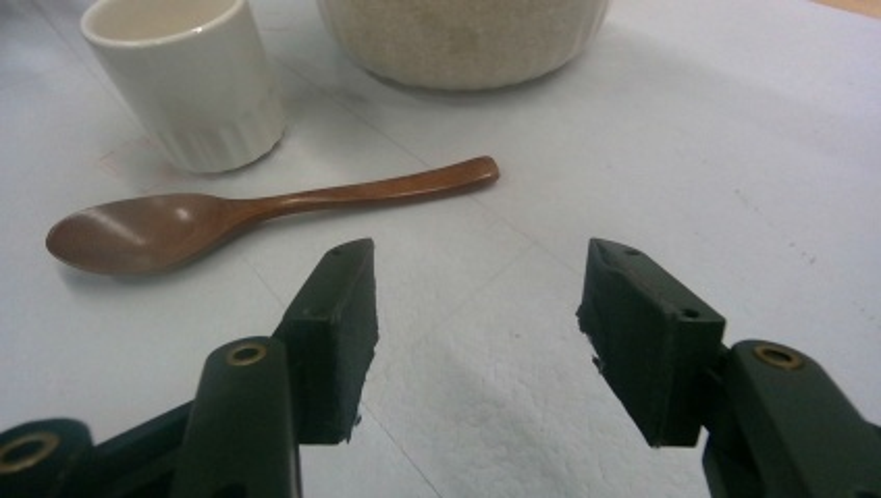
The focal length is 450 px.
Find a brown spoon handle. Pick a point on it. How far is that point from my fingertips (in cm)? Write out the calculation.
Where the fingertips would meet: pixel (475, 283), depth ≈ 11.2 cm
Brown spoon handle: pixel (464, 177), depth ≈ 20.2 cm
Forward = object depth - fingertip depth = 20.2 - 11.2 = 9.0 cm
Right of the fingertips ≈ 0.2 cm
Down from the fingertips ≈ -4.1 cm
Distance = √(forward² + right² + down²) = √(9.0² + 0.2² + (-4.1)²) = 9.9 cm
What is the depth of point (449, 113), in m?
0.242
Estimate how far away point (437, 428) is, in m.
0.142
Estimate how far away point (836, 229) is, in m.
0.185
